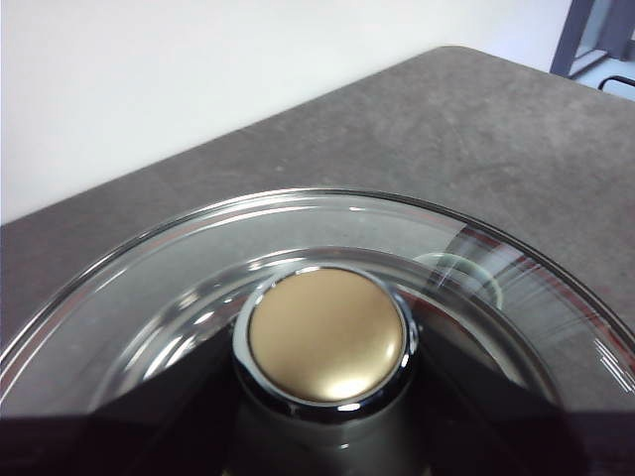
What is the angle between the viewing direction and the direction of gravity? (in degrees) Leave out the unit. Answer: 48
